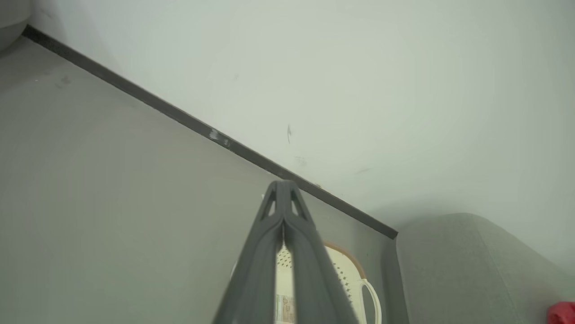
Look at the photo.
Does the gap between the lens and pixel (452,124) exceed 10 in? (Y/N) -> Y
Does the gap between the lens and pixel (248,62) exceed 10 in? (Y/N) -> Y
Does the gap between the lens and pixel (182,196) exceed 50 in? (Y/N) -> N
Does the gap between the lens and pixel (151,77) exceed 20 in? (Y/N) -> Y
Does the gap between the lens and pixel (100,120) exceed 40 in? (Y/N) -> N
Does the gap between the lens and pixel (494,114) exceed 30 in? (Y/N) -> N
